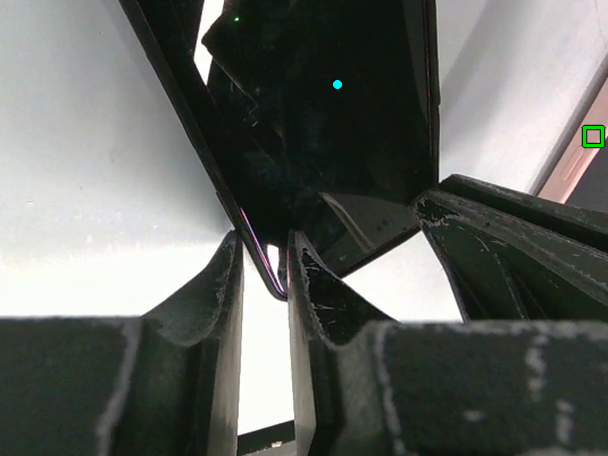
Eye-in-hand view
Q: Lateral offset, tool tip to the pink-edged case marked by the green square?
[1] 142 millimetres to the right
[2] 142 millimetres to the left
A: [1]
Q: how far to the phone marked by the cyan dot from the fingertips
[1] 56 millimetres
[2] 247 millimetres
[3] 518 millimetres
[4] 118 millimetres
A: [1]
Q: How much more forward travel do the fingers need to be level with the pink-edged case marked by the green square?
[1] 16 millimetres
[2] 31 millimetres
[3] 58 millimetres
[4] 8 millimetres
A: [3]
